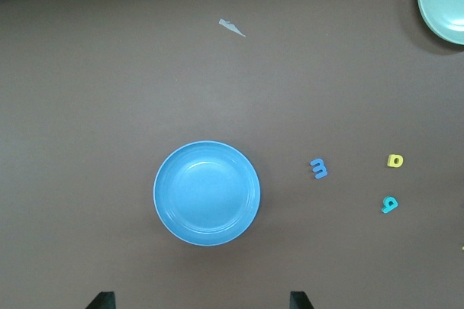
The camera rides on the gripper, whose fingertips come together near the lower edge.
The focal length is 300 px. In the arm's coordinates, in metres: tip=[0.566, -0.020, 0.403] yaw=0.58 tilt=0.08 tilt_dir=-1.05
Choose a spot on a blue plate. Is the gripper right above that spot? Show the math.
Blue plate: at (207, 187)
Spot straight below the gripper: (217, 184)
Error right in the image ≈ -0.019 m
Error up in the image ≈ -0.005 m
Image right, in the arm's axes = (cos(yaw), sin(yaw)) = (cos(0.58), sin(0.58)) = (0.836, 0.548)
Image up, in the arm's axes = (-sin(yaw), cos(yaw)) = (-0.548, 0.836)
Move = error right × image right + error up × image up = -0.019 × (0.836, 0.548) + (-0.005) × (-0.548, 0.836) = (-0.013, -0.015) m
Goal = tip + move = (0.566, -0.020) + (-0.013, -0.015) = (0.553, -0.035) m
Distance to move = √((-0.013)² + (-0.015)²) = 0.01985 m
Lined up (within 0.02 m)? 0.01985 < 0.02, so yes
